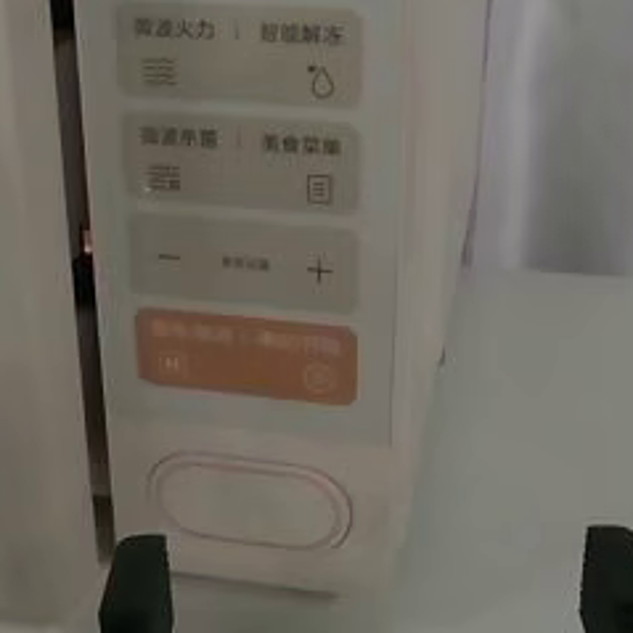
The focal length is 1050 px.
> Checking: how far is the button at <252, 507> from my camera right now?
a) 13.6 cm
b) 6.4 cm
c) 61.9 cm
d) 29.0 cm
d) 29.0 cm
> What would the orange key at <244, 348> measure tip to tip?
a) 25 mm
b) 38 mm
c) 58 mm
c) 58 mm
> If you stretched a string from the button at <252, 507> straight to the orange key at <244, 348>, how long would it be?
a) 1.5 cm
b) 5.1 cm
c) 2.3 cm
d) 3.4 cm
b) 5.1 cm
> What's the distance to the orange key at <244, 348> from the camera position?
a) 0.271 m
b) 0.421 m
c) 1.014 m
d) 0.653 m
a) 0.271 m
